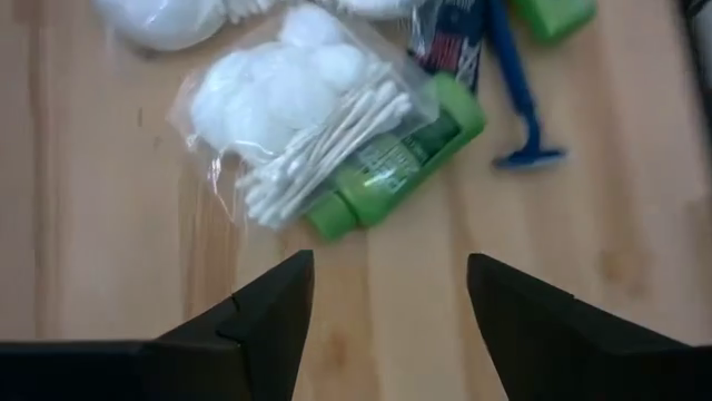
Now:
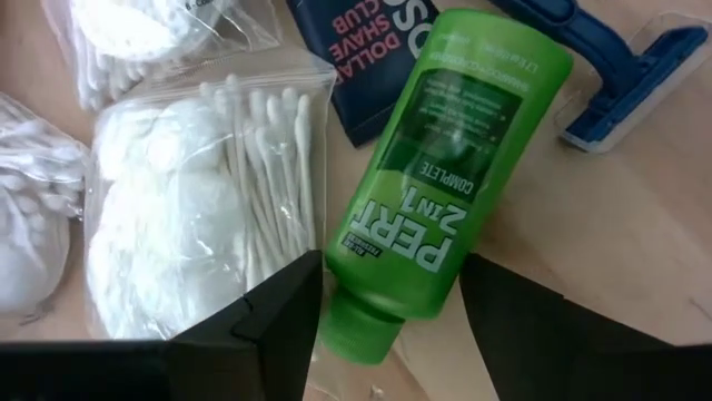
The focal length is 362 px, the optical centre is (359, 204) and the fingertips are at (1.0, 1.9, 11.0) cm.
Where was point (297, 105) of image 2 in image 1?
[400, 104]
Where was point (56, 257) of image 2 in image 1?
[206, 31]
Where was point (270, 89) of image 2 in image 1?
[396, 86]
